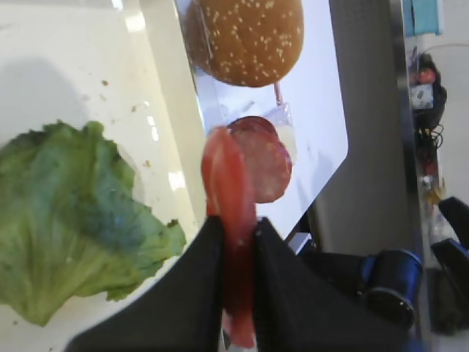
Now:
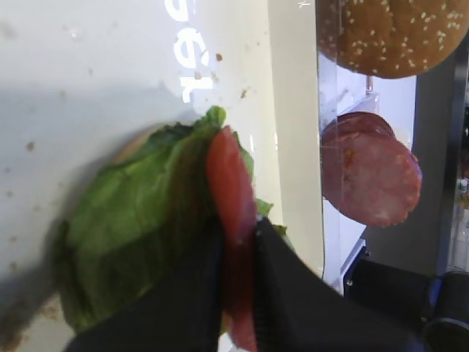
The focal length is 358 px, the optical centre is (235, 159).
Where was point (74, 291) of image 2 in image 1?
out of view
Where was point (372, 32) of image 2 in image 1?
[231, 54]
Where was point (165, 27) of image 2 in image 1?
[53, 66]
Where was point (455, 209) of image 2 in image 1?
[422, 205]
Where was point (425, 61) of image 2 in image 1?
[275, 71]
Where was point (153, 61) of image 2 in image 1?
[46, 90]
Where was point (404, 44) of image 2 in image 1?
[255, 60]
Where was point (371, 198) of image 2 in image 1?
[259, 181]
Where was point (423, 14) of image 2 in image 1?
[262, 38]
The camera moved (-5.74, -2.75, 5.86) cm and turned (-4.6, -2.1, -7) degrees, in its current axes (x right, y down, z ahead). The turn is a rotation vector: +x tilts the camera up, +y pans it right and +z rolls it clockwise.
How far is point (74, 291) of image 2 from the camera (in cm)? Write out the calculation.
Same point in image 1: out of view, so can't triangulate
Depth ≈ 10.7 cm
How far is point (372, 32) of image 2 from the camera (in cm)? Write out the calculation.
Same point in image 1: (231, 54)
Lens distortion: small
Without the rotation = (231, 54) rotated by (4.6, 2.1, 7) degrees = (259, 23)
Parallax in x = 259 - 372 = -113 px
Pixels from centre = 259 - 235 = 24 px
Depth = (focal length · move right - pixels from centre · move ahead) / parallax = (358 · (-5.74) - 24 · 5.86) / (-113) = (-2054.92 - 140.64) / (-113) = -2195.56 / (-113) = 19.4 cm
